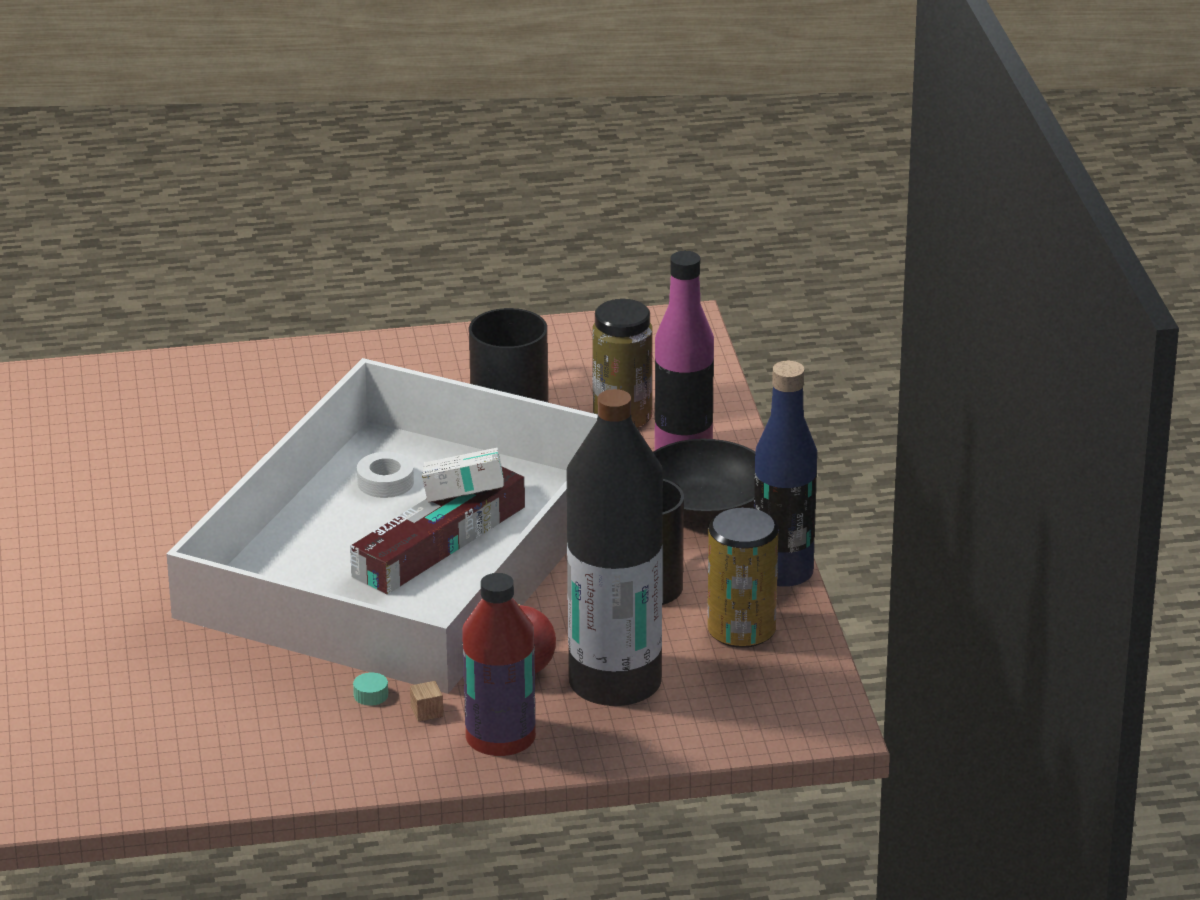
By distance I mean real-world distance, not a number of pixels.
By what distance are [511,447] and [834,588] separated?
1.554 meters

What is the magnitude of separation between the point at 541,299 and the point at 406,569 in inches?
94.78

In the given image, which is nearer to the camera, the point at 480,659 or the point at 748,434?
the point at 480,659

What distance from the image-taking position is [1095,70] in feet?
21.654

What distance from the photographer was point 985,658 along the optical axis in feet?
12.836

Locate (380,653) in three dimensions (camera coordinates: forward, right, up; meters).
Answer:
(3.482, -0.207, -0.192)

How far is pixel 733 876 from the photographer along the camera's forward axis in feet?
15.551

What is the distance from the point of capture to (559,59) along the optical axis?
6.559 m

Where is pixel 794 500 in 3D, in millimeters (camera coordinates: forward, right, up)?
(3565, 188, -49)

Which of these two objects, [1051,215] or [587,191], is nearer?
[1051,215]

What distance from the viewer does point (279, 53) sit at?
6.537m

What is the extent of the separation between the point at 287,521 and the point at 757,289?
239.4 centimetres

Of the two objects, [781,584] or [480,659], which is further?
[781,584]

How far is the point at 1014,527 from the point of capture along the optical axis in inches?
147.10

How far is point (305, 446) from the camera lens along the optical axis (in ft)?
12.304

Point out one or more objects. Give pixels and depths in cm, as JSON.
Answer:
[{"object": "box", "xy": [462, 475], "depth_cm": 366.1}, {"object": "can", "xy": [742, 577], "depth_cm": 348.3}]

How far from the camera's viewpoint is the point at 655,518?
3365 millimetres

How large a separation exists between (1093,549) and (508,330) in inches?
28.98
